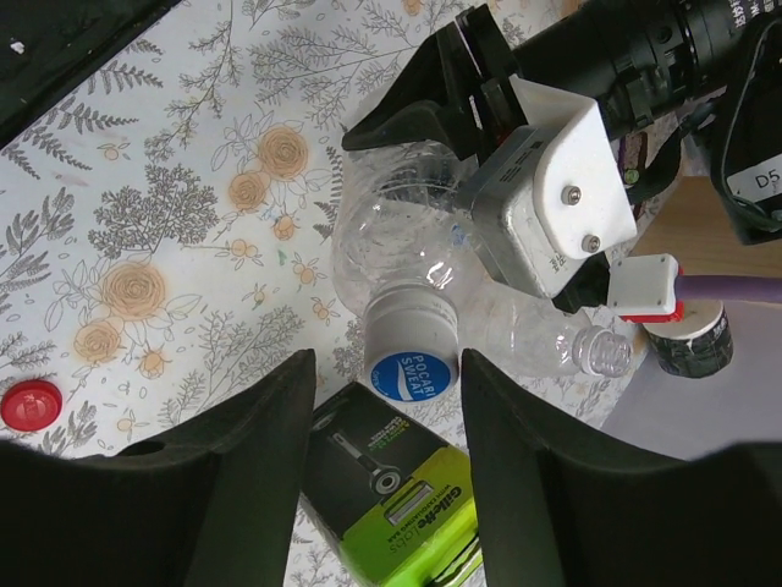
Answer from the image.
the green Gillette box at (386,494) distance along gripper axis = 2 centimetres
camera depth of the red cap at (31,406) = 30 centimetres
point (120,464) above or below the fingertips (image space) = below
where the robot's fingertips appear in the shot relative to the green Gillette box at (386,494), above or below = above
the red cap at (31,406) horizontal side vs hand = left
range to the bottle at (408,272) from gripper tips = 3 centimetres
